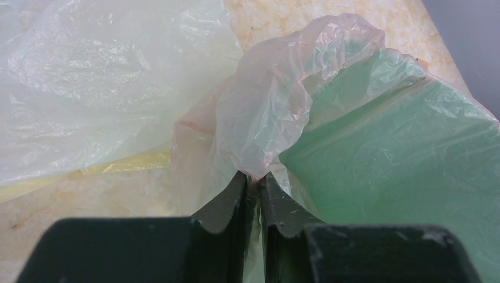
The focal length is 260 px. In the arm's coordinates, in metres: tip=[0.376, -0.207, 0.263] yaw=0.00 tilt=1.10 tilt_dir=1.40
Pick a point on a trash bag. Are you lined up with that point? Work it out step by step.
Trash bag: at (330, 106)
Spot straight below the gripper: (203, 185)
Error right in the image ≈ 0.094 m
Error up in the image ≈ 0.071 m
Image right, in the arm's axes = (cos(yaw), sin(yaw)) = (cos(0.00), sin(0.00)) = (1.000, 0.000)
Image up, in the arm's axes = (-sin(yaw), cos(yaw)) = (0.000, 1.000)
Move = error right × image right + error up × image up = 0.094 × (1.000, 0.000) + 0.071 × (0.000, 1.000) = (0.094, 0.071) m
Goal = tip + move = (0.376, -0.207) + (0.094, 0.071) = (0.470, -0.136) m
Length of the move = √(0.094² + 0.071²) = 0.118 m
Lined up (within 0.02 m)? 0.118 ≥ 0.02, so no
